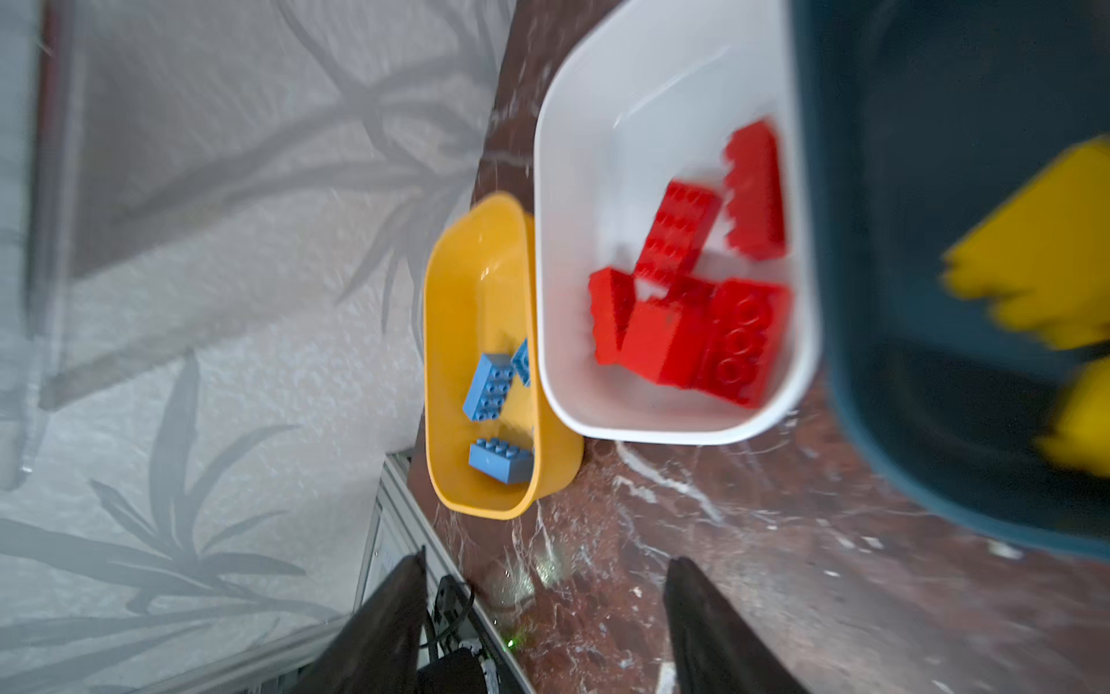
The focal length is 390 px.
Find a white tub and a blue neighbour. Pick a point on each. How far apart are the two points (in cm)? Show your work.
White tub: pixel (680, 70), depth: about 26.9 cm
Blue neighbour: pixel (491, 381), depth: about 37.5 cm
Offset in the image plane: about 25.3 cm
Depth offset = 37.5 - 26.9 = 10.6 cm
Total distance = sqrt(offset in the image plane^2 + depth offset^2) = sqrt(25.3^2 + 10.6^2) = 27.4 cm
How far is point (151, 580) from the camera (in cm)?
46.8
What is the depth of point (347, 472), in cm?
58.4
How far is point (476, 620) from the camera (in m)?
0.408
